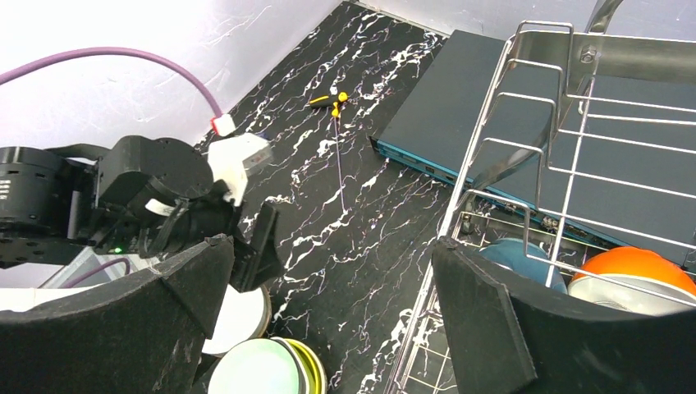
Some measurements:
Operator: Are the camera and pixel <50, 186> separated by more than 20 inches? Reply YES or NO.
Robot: NO
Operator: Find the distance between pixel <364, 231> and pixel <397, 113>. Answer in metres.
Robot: 0.215 metres
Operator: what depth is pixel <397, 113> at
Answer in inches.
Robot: 24.7 inches
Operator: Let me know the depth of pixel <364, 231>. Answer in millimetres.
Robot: 591 millimetres
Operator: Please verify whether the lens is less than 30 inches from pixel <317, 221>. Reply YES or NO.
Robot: YES
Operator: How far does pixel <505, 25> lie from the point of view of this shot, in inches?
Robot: 26.1 inches
